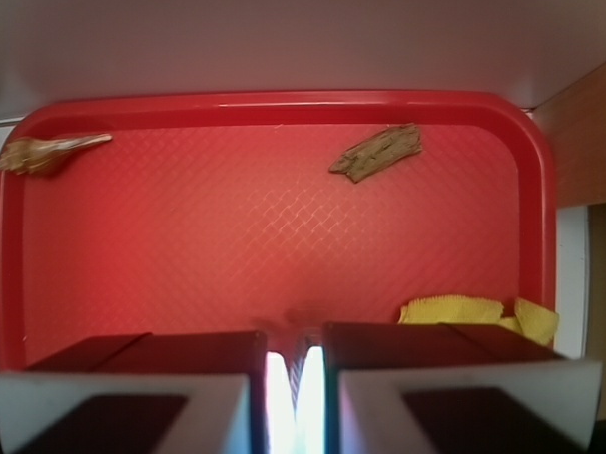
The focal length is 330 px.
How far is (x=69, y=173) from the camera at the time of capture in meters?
0.233

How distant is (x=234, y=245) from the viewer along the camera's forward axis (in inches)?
9.21

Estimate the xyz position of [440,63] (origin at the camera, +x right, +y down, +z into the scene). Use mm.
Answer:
(83, -98, 197)

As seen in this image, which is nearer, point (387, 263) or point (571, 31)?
point (571, 31)

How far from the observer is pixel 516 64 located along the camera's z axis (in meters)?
0.194

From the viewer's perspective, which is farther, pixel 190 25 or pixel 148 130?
pixel 148 130

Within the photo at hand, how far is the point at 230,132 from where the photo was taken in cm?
23.8

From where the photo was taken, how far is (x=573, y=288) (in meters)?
0.242

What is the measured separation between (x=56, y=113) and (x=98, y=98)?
3.4 cm

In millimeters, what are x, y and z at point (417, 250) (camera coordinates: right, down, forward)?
(82, 17, 238)

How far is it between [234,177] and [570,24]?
0.700ft

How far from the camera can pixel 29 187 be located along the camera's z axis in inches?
9.10

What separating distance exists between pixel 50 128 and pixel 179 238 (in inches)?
5.15

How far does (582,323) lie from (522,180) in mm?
121

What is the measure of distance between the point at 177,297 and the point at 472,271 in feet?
0.701

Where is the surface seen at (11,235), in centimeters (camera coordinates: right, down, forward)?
(-22.2, 0.6, 22.4)

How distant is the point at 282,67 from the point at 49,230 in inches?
8.19

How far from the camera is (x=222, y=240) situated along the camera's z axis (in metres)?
0.234

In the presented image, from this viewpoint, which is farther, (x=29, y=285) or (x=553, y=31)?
(x=29, y=285)

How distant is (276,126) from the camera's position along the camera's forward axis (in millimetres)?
239

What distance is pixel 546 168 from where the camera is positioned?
0.740ft
